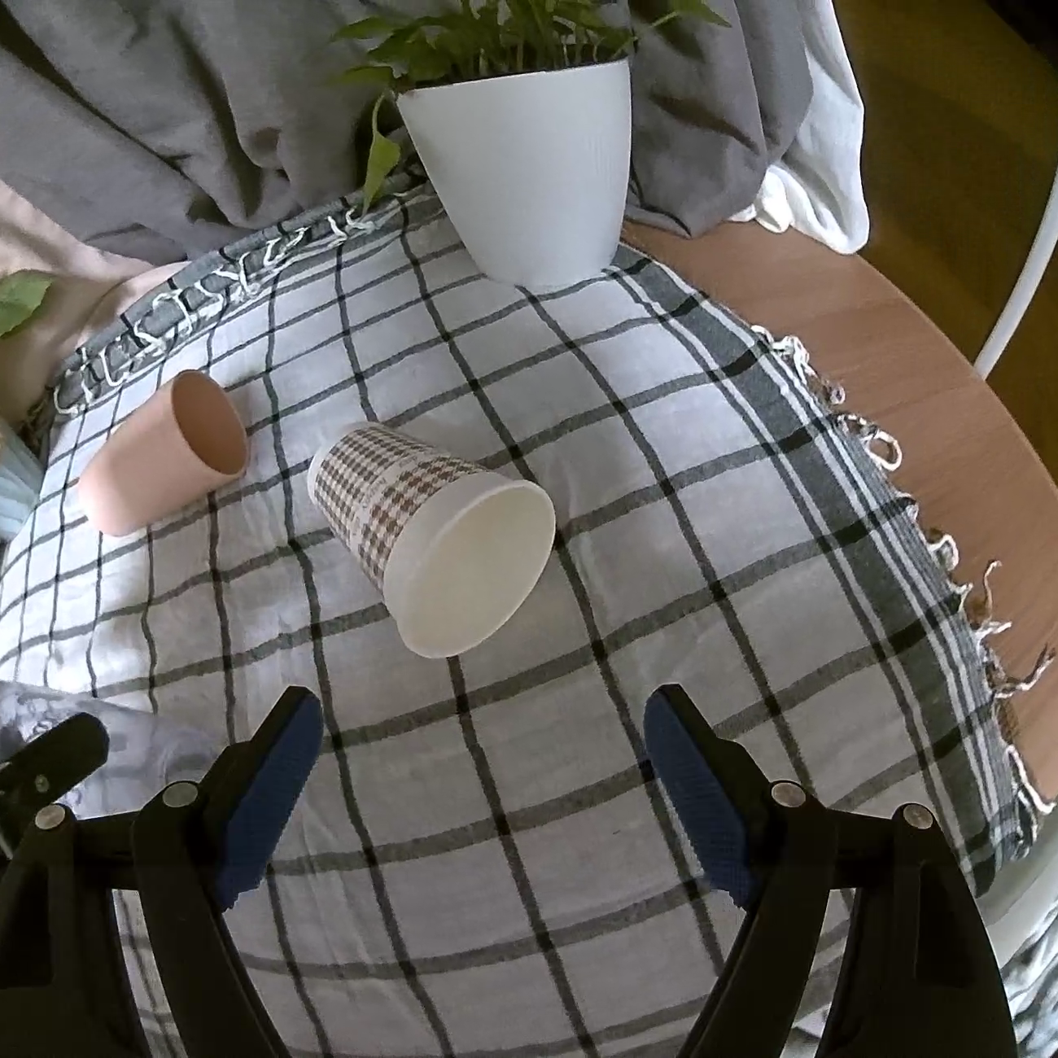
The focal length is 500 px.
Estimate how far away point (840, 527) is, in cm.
18.9
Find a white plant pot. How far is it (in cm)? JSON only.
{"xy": [526, 155], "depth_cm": 19.9}
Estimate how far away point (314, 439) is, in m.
0.28
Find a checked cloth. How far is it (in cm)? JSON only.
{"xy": [486, 876], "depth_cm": 16.5}
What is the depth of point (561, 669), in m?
0.19
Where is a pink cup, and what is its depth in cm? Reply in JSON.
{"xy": [183, 442], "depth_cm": 22.3}
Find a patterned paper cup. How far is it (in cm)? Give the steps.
Location: (455, 541)
Endpoints: (363, 569), (506, 478)
Size in pixels = sqrt((506 - 363)^2 + (569 - 478)^2) = 169 px
True size: about 5.9 cm
Depth = focal length * true size / size in pixels = 500 * 5.9 / 169 = 17.5 cm
